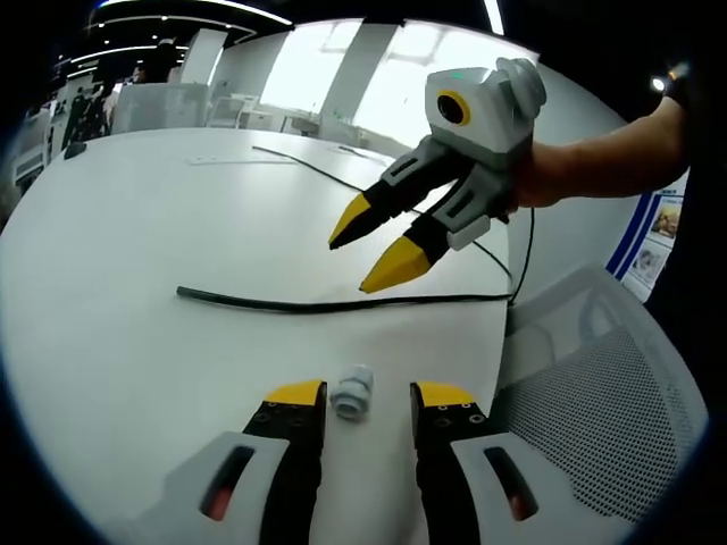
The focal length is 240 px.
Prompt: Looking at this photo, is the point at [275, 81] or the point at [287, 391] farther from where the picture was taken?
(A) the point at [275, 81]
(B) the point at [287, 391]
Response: A

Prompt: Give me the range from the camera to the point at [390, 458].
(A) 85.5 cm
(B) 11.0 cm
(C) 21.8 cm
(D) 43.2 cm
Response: B

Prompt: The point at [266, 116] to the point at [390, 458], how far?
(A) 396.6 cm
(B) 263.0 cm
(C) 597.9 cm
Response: A

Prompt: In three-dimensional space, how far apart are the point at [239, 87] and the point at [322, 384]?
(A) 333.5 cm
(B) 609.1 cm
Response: B

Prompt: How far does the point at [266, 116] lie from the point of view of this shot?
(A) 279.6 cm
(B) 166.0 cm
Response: A

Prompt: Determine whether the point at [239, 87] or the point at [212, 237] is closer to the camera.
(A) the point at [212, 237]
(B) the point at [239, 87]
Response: A

